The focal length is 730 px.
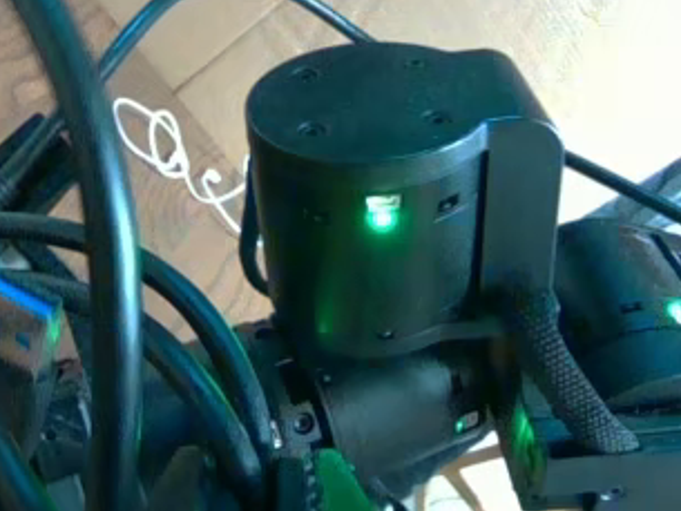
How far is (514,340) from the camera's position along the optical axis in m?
0.180

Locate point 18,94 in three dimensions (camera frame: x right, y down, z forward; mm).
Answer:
(-275, -137, 590)

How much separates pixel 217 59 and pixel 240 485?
0.800 meters

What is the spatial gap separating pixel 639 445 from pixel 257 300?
0.594 meters

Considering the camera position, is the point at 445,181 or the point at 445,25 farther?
the point at 445,25

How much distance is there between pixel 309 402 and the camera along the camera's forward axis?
0.187m

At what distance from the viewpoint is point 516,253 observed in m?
0.170

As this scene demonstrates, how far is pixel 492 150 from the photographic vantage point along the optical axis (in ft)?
0.510

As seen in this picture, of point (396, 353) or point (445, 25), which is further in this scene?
point (445, 25)

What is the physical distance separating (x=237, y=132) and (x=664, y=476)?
2.423 ft

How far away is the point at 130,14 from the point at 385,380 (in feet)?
2.457

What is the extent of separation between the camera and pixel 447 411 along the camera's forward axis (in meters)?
0.198

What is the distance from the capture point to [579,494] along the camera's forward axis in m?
0.190

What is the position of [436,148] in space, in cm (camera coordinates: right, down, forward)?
(1.9, -2.1, 14.6)

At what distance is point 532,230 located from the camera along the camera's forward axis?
0.551 feet

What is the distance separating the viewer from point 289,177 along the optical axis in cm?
15.0

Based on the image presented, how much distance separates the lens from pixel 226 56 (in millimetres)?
832

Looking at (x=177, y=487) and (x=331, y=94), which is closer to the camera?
(x=177, y=487)

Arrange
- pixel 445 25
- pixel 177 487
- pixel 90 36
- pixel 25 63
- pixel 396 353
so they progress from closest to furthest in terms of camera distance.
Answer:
pixel 177 487 → pixel 396 353 → pixel 25 63 → pixel 90 36 → pixel 445 25

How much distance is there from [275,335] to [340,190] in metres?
0.059

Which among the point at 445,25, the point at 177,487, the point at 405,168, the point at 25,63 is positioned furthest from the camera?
the point at 445,25

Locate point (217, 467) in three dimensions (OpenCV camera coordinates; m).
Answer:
(-0.015, 0.026, 0.089)

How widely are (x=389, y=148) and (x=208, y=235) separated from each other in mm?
611
